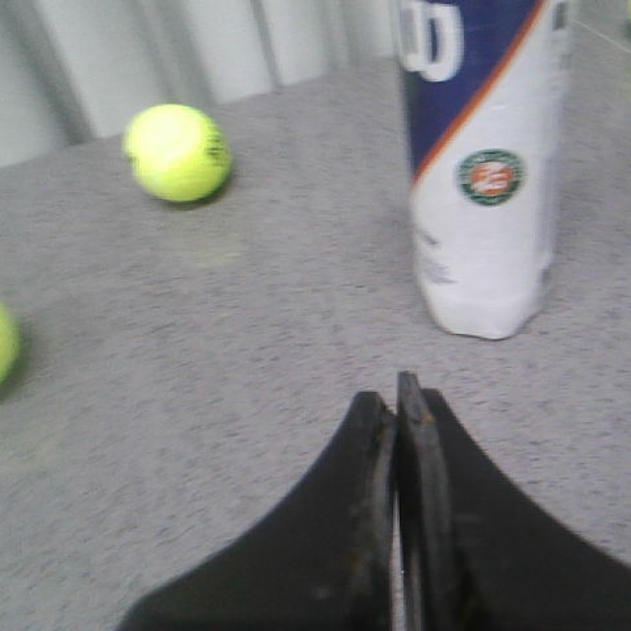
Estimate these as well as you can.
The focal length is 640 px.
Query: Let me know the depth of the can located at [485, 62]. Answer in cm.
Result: about 23.3 cm
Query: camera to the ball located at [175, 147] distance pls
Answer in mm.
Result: about 441 mm
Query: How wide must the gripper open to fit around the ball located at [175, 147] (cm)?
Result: about 6.6 cm
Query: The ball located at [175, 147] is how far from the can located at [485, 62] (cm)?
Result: about 27.6 cm
